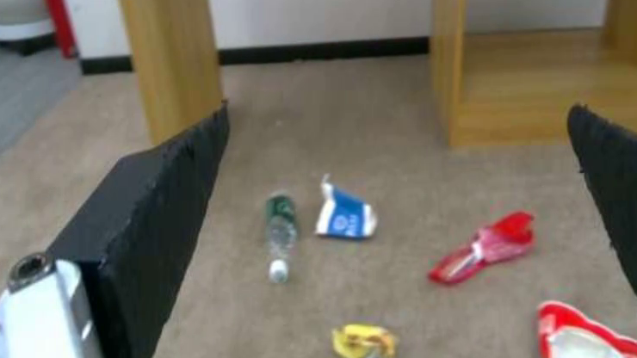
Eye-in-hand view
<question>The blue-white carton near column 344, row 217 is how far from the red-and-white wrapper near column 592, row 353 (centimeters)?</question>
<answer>45.8</answer>
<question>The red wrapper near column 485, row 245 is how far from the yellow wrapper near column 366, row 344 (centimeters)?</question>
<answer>27.0</answer>
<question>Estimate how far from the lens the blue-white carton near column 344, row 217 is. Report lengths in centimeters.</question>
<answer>83.6</answer>
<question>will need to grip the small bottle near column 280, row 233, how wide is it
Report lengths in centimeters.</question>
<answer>6.1</answer>
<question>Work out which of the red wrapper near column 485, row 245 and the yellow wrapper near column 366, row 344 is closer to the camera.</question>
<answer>yellow wrapper</answer>
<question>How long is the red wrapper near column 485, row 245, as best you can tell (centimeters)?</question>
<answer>21.4</answer>
